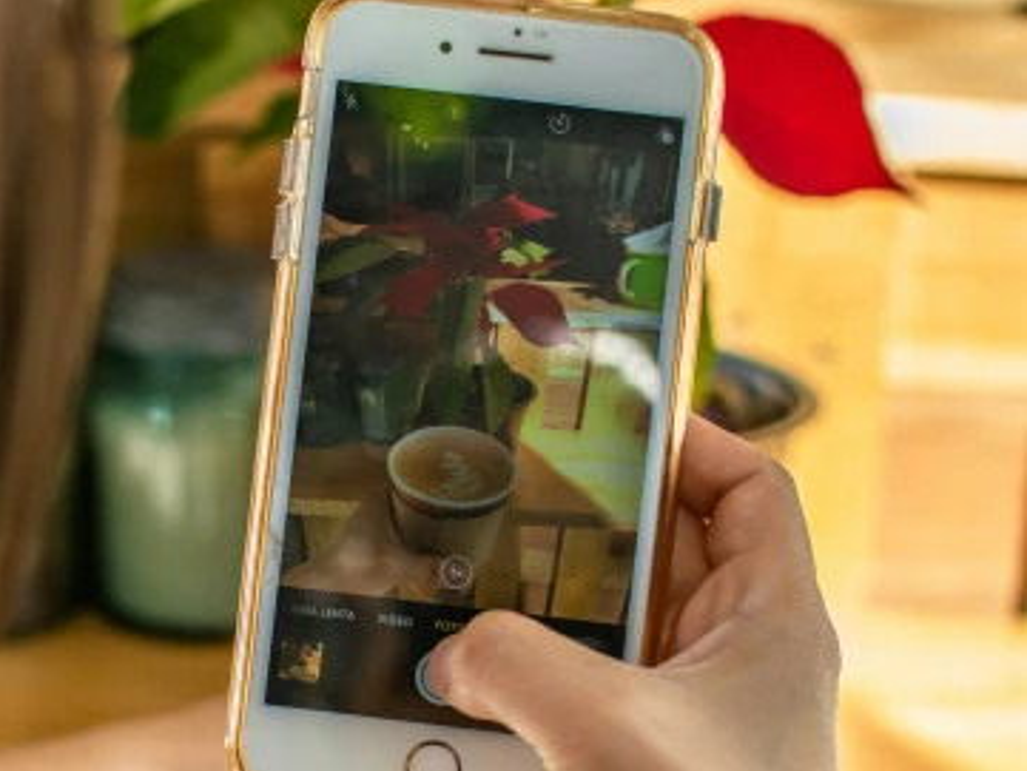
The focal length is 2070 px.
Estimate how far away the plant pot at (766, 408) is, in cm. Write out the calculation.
Edge pixels: (712, 364), (815, 415)
Actual size ≈ 3.6 cm
Size in pixels = sqrt((815 - 712)^2 + (415 - 364)^2) = 115 px
Depth = focal length * actual size / size in pixels = 2070 * 3.6 / 115 = 64.8 cm
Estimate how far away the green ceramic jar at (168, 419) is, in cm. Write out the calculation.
Edge pixels: (195, 246), (154, 633)
Actual size ≈ 13.0 cm
Size in pixels = sqrt((195 - 154)^2 + (633 - 246)^2) = 389 px
Depth = focal length * actual size / size in pixels = 2070 * 13.0 / 389 = 69.2 cm
